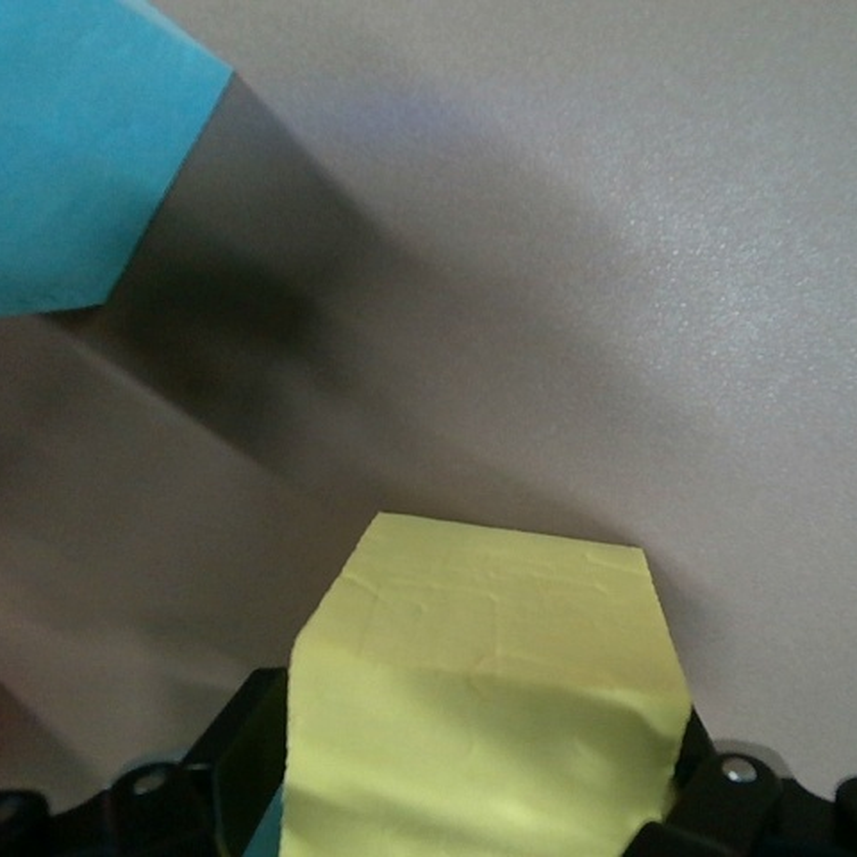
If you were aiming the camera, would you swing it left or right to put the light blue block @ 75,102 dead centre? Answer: Left.
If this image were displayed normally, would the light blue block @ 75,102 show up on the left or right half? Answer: Left.
